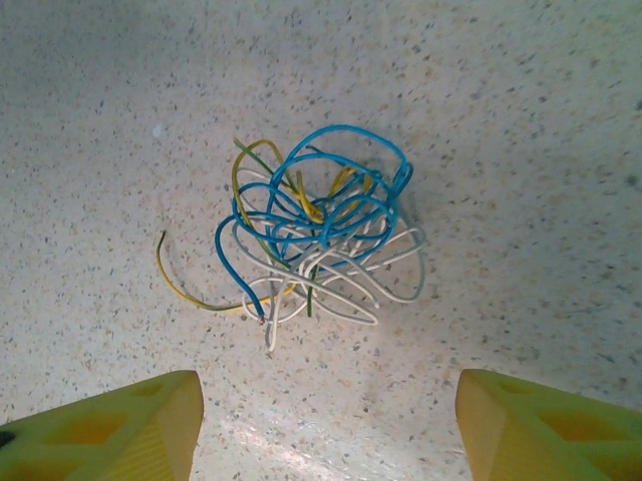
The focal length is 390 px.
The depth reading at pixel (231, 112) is 23 cm.
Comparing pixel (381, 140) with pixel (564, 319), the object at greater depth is pixel (381, 140).
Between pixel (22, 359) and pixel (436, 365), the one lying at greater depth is pixel (22, 359).
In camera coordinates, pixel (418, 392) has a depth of 17 cm.
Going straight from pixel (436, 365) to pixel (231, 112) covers 18 cm.
